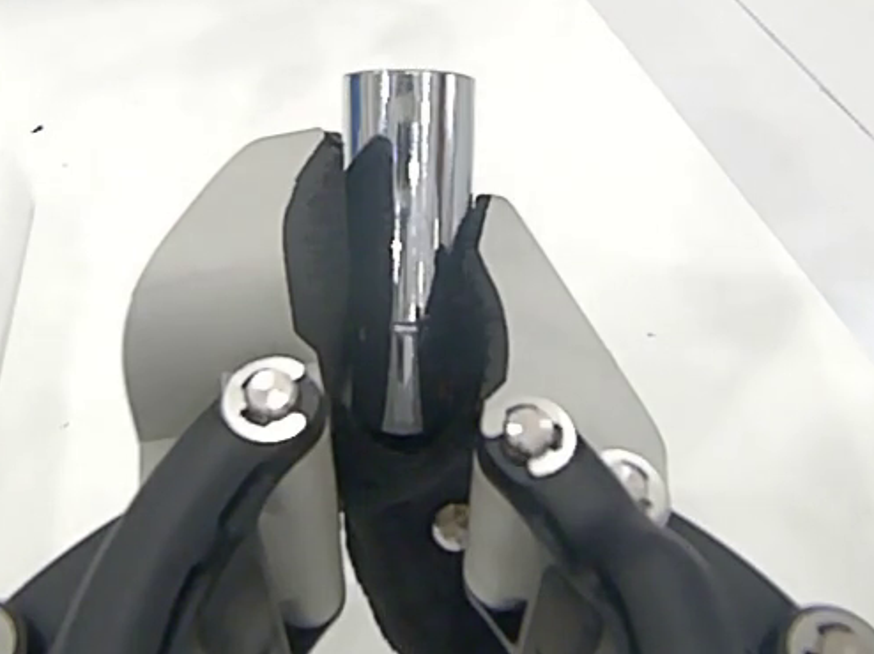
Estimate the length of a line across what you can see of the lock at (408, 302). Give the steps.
True size: about 5.0 cm
Opposite edges: (408, 69), (408, 435)
Apparent size = 435 - 69 = 366 px
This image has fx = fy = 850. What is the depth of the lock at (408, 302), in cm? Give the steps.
Distance = focal length * true size / apparent size = 850 * 5.0 / 366 = 11.6 cm
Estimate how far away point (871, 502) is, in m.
0.311
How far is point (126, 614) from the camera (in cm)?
7.1
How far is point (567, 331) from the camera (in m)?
0.102
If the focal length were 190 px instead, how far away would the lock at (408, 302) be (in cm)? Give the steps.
Distance = focal length * true size / apparent size = 190 * 5.0 / 366 = 2.6 cm
